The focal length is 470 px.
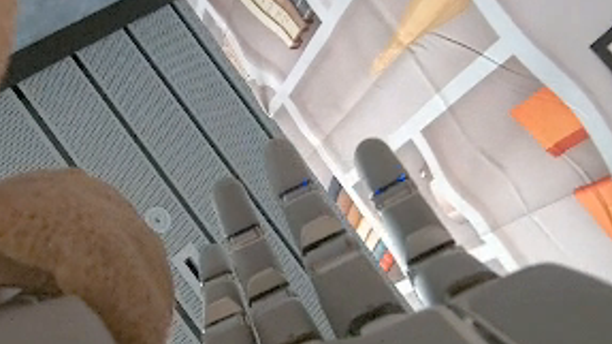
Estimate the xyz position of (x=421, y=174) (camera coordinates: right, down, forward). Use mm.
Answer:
(138, 6, 631)

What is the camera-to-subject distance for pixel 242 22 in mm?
720

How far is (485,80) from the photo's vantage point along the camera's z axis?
0.523 m

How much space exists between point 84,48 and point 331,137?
101.9 cm

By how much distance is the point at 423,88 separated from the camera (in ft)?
1.890

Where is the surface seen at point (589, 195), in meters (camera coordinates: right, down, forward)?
(0.269, 0.025, 0.516)

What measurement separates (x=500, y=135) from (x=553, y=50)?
9.4 centimetres

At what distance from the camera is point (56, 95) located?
4.226ft

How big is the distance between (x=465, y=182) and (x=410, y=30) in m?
0.173

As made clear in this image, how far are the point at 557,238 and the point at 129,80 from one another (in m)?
1.232

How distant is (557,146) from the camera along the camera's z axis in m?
0.517

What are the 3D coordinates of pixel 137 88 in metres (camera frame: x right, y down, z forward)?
(-0.525, -0.233, 1.427)

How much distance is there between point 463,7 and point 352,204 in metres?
0.315

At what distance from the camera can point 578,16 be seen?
0.455 metres

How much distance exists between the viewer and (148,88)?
1447 mm

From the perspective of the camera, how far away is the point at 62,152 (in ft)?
4.072

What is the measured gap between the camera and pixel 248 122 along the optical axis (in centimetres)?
157.9
